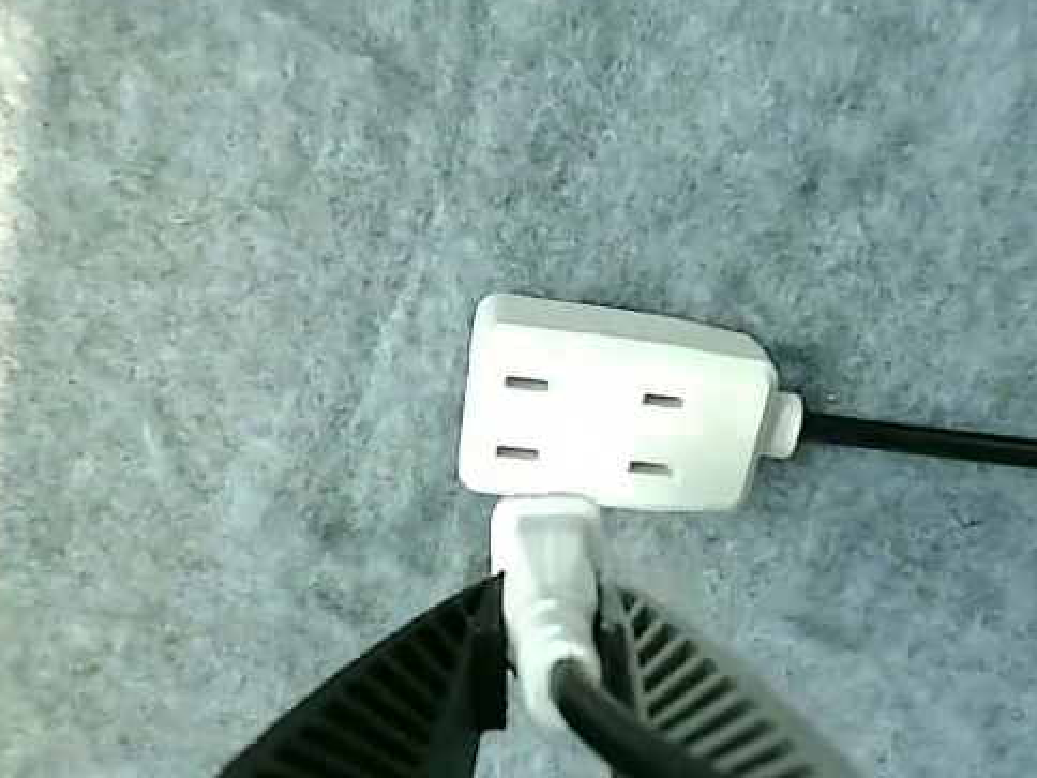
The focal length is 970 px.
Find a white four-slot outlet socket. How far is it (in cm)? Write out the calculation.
Position in the image: (620, 406)
Endpoints: (464, 390), (799, 427)
Span in pixels = √((799 - 464)² + (427 - 390)²) = 337 px
Actual span ≈ 5.8 cm
Depth = focal length × actual span / span in pixels = 970 × 5.8 / 337 = 16.7 cm
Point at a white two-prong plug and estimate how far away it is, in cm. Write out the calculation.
Position in the image: (547, 566)
Endpoints: (504, 614), (594, 614)
Span in pixels = 594 - 504 = 90 px
Actual span ≈ 1.2 cm
Depth = focal length × actual span / span in pixels = 970 × 1.2 / 90 = 12.9 cm
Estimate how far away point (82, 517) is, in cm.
18.8
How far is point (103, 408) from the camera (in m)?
0.178
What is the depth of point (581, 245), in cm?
16.3
